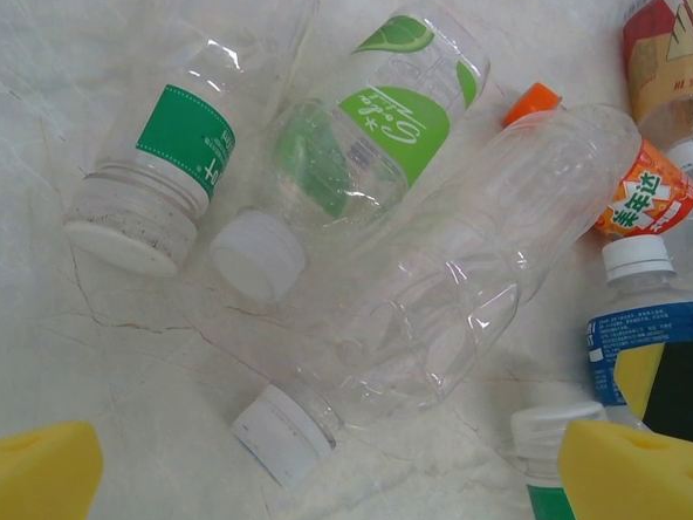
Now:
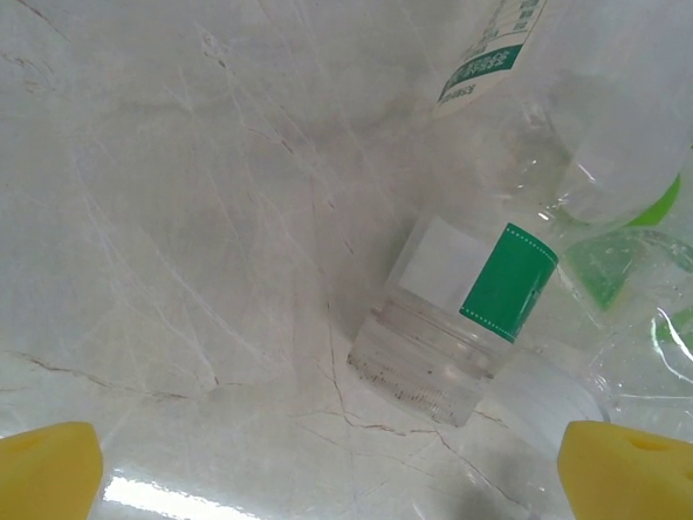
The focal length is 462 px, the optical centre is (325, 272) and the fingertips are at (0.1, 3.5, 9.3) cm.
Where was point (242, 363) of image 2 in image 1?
out of view
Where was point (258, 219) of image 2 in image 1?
out of view
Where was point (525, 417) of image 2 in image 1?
[238, 251]
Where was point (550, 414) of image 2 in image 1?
[255, 243]
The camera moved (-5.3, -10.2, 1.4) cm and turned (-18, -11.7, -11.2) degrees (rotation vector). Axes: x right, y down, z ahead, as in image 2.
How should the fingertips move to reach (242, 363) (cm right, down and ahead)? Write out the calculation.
Match in image 1: out of view, so can't triangulate
Depth: about 15.1 cm
Right of the camera = (x - centre x) * depth / focal length = (242 - 325) * 15.1 / 462 = -2.7 cm
Down from the camera = (y - centre y) * depth / focal length = (363 - 272) * 15.1 / 462 = 3.0 cm
From the fingertips = (right, down, depth) - fingertips = (-2.7, 3.0, 15.1) - (0.1, 3.5, 9.3) = (-2.8, -0.5, 5.8) cm
Between the fingers? no
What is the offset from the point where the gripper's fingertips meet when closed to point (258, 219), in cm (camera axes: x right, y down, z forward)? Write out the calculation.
Match in image 1: out of view, so can't triangulate
Depth: about 14.9 cm
Right of the camera = (x - centre x) * depth / focal length = (258 - 325) * 14.9 / 462 = -2.2 cm
Down from the camera = (y - centre y) * depth / focal length = (219 - 272) * 14.9 / 462 = -1.7 cm
From the fingertips = (right, down, depth) - fingertips = (-2.2, -1.7, 14.9) - (0.1, 3.5, 9.3) = (-2.3, -5.2, 5.6) cm
Between the fingers? no
